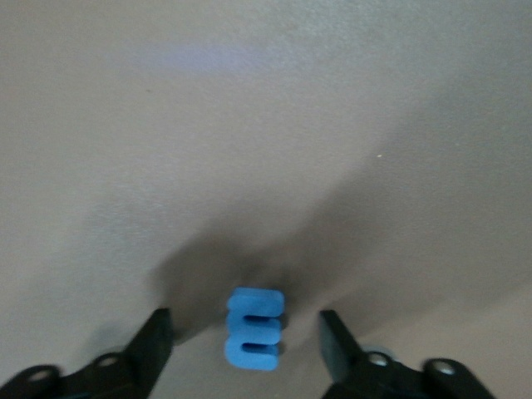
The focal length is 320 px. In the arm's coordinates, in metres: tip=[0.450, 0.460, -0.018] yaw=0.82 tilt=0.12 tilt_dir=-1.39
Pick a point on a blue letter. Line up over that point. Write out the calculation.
Blue letter: at (253, 327)
Going straight down, the gripper lands at: (246, 317)
Error right in the picture ≈ 0.007 m
Error up in the picture ≈ 0.010 m (as if seen from straight overhead; perspective puts the point's pixel below the landing spot)
Picture right, in the arm's axes = (cos(yaw), sin(yaw)) = (cos(0.82), sin(0.82)) = (0.682, 0.731)
Picture up, in the arm's axes = (-sin(yaw), cos(yaw)) = (-0.731, 0.682)
Move = error right × picture right + error up × picture up = 0.007 × (0.682, 0.731) + 0.010 × (-0.731, 0.682) = (-0.003, 0.012) m
Goal = tip + move = (0.450, 0.460) + (-0.003, 0.012) = (0.447, 0.472) m
Distance to move = √((-0.003)² + 0.012²) = 0.012 m
Lined up before the move (within 0.02 m)? 0.012 < 0.02, so yes
